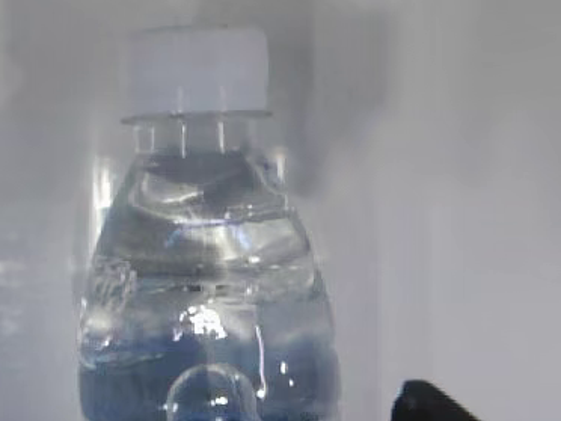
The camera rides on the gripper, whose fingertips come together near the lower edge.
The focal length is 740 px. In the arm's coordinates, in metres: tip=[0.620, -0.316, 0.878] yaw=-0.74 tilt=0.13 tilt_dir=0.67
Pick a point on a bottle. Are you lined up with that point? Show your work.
Bottle: at (207, 308)
Spot straight below the gripper: (180, 323)
Offset right in the image ≈ 0.005 m
Offset up in the image ≈ 0.003 m
Image right, in the arm's axes = (cos(yaw), sin(yaw)) = (cos(-0.74), sin(-0.74)) = (0.738, -0.674)
Image up, in the arm's axes = (-sin(yaw), cos(yaw)) = (0.674, 0.738)
Move = offset right · image right + offset up · image up = 0.005 · (0.738, -0.674) + 0.003 · (0.674, 0.738) = (0.006, -0.001) m
Target = tip + move = (0.620, -0.316) + (0.006, -0.001) = (0.626, -0.317) m
Length of the move = √(0.006² + (-0.001)²) = 0.006 m
Lined up (within 0.02 m)? 0.006 < 0.02, so yes
